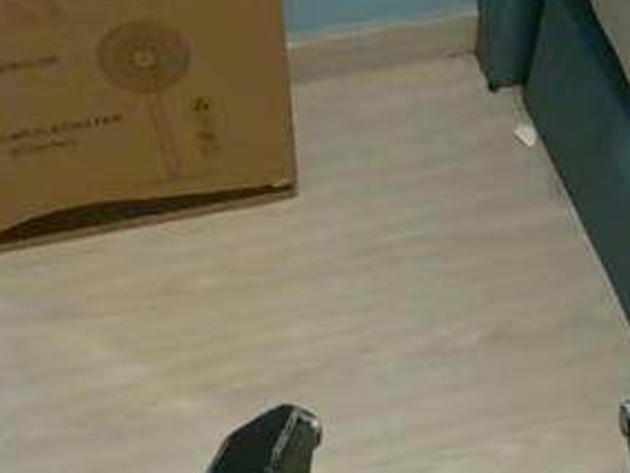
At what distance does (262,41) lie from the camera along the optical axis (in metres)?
0.885

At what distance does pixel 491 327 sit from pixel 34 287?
0.500 m

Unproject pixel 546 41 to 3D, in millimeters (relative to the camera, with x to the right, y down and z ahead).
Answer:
(262, -218, 1026)

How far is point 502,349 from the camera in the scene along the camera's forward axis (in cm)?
94.0

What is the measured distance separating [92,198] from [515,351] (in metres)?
0.479

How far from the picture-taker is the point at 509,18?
106.4 cm

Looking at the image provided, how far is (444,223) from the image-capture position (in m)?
1.049

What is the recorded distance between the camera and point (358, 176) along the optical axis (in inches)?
43.28

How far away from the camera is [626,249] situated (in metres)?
0.919

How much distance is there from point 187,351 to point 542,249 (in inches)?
16.10

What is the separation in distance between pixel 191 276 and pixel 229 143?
0.154 m

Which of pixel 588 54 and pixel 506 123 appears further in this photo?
pixel 506 123

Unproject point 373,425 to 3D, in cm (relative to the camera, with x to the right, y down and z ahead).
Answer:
(6.0, 18.9, 89.7)

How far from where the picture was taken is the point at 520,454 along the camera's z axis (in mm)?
869

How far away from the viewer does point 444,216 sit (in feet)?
3.456

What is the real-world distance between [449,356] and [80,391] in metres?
0.380

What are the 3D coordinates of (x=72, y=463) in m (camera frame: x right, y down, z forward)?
(-0.235, 0.222, 0.899)

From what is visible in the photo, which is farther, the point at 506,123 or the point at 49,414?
the point at 506,123

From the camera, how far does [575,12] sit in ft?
3.092

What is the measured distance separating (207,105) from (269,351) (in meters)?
0.255
